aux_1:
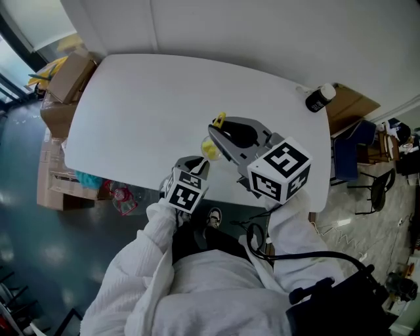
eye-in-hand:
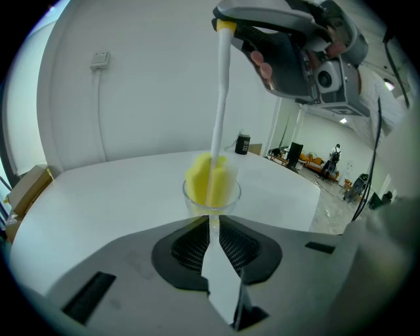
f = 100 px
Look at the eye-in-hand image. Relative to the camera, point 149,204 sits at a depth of 21.7 cm.
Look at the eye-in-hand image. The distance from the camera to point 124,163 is 37.0 cm.
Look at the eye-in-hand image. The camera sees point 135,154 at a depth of 46.7 cm.
